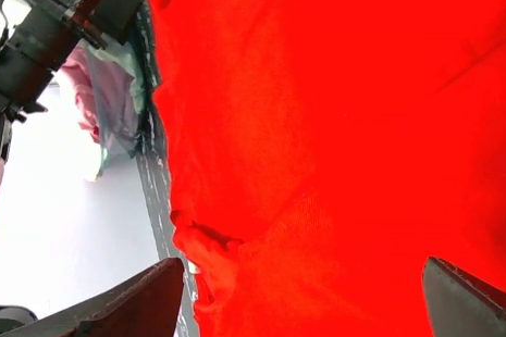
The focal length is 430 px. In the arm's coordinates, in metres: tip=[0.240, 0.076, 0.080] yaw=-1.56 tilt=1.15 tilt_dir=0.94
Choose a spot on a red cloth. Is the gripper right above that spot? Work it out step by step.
Red cloth: at (375, 111)
Where the gripper would land: (435, 234)
Gap right in the picture ~ -0.039 m
Gap up in the picture ~ 0.048 m
Picture right, in the arm's axes = (cos(yaw), sin(yaw)) = (cos(-1.56), sin(-1.56)) = (0.011, -1.000)
Picture up, in the arm's axes = (-sin(yaw), cos(yaw)) = (1.000, 0.011)
Move = gap right * picture right + gap up * picture up = -0.039 * (0.011, -1.000) + 0.048 * (1.000, 0.011) = (0.048, 0.040) m
Target = tip + move = (0.240, 0.076) + (0.048, 0.040) = (0.288, 0.116) m
Length of the move = sqrt(0.048**2 + 0.040**2) = 0.062 m
Lined up (within 0.02 m)? 0.062 >= 0.02, so no
